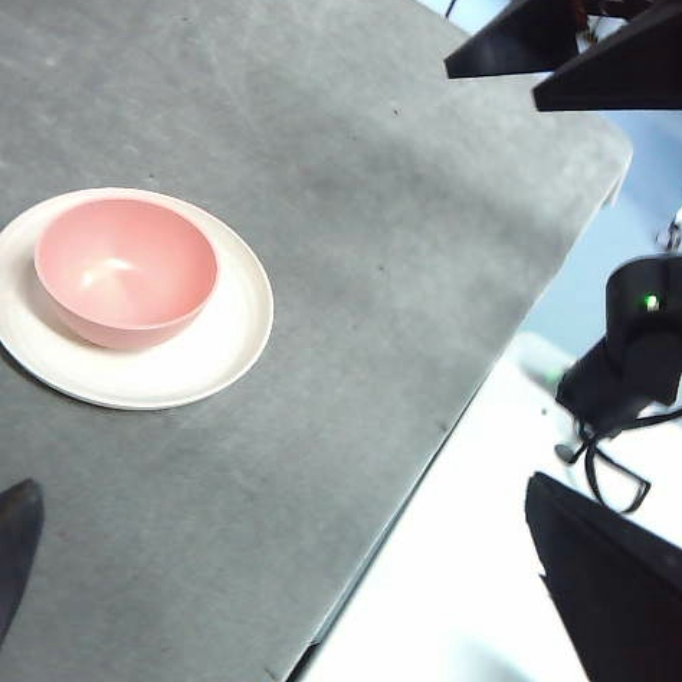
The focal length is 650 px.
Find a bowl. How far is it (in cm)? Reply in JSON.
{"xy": [124, 271], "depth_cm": 48.8}
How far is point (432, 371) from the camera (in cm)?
53.2
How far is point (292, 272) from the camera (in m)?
0.554
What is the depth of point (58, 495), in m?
0.386
